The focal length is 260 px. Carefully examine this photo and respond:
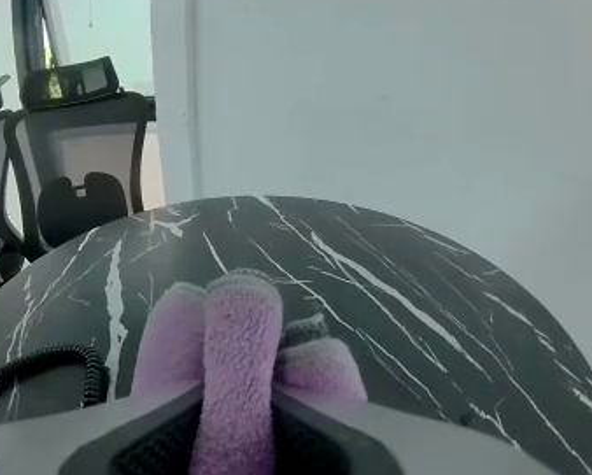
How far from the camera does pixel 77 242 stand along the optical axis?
35.1cm

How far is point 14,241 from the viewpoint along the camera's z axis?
27.16 inches

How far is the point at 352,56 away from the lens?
651 mm

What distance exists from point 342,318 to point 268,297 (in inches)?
8.14

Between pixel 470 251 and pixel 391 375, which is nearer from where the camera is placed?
pixel 391 375

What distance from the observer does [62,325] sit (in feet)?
0.68

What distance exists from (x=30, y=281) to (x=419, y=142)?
0.93 m

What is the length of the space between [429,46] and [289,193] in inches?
22.84

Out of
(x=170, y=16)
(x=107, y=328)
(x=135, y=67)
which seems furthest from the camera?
(x=135, y=67)

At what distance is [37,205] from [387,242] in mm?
1055

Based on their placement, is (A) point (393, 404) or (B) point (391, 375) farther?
(B) point (391, 375)

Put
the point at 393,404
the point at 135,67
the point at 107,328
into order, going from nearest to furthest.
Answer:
the point at 393,404 < the point at 107,328 < the point at 135,67

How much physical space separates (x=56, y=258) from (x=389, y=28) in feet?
2.97

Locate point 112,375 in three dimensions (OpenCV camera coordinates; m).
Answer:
(-0.156, 0.123, 0.178)

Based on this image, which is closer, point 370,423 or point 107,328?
point 370,423

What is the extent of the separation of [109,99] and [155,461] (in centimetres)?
103.6

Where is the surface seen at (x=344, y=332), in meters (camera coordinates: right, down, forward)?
(0.052, 0.097, 0.269)

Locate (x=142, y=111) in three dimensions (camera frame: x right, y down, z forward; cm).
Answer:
(-51.0, -45.2, 77.2)

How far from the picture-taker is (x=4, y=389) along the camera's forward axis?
0.12 m

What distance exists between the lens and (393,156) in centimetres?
76.4

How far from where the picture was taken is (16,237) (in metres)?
0.70

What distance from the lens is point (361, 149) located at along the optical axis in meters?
0.76

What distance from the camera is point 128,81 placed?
2.791ft
